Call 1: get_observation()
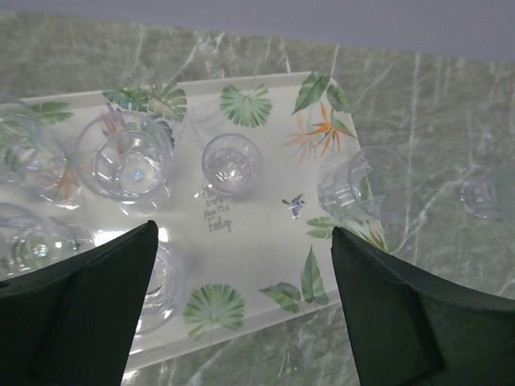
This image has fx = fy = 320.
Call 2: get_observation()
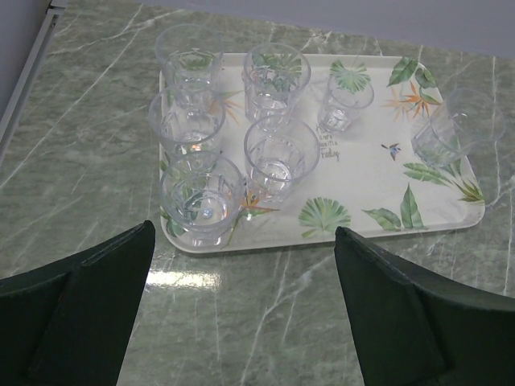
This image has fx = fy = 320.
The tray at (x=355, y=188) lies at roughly 17.2 inches from the camera.
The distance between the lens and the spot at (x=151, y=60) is 19.1 inches.
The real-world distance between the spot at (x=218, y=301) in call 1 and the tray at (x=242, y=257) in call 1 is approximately 2.3 inches.
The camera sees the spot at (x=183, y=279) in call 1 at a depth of 14.2 inches.
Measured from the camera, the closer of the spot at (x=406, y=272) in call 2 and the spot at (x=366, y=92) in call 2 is the spot at (x=406, y=272) in call 2.
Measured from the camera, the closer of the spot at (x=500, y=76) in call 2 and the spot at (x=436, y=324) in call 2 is the spot at (x=436, y=324) in call 2.
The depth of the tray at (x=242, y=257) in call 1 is 15.0 inches.
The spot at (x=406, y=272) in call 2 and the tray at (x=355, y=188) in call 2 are 14.2 inches apart.
